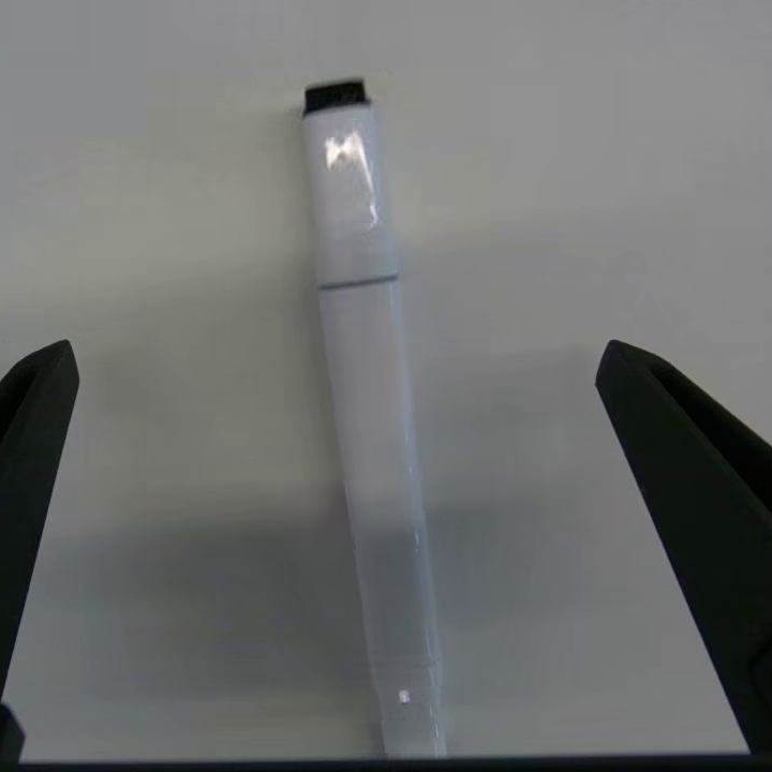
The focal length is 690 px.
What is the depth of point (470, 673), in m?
0.159
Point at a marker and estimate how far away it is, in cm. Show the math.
Pixel: (370, 429)
Edges: (335, 424), (413, 415)
Size in pixels = sqrt((413 - 335)^2 + (424 - 415)^2) = 79 px
Actual size ≈ 1.7 cm
Distance = focal length * actual size / size in pixels = 690 * 1.7 / 79 = 14.8 cm
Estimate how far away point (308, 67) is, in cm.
13.8
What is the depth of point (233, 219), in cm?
14.4
